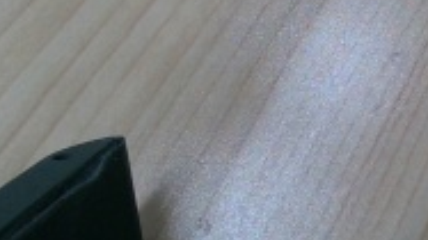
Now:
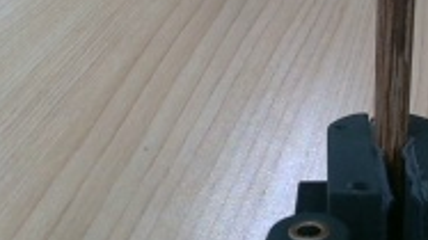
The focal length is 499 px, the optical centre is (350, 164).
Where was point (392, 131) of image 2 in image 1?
moved
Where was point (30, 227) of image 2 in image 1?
out of view
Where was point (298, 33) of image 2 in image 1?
out of view
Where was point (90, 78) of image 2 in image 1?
out of view
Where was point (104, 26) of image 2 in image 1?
out of view
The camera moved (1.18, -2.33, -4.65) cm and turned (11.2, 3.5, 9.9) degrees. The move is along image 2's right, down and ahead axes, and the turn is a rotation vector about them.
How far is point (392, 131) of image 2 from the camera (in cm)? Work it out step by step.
In image 1: it moved, so can't triangulate
Depth by eye ≈ 9.6 cm
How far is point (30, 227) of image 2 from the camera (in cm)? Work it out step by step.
In image 1: out of view, so can't triangulate
Depth by eye ≈ 16.3 cm
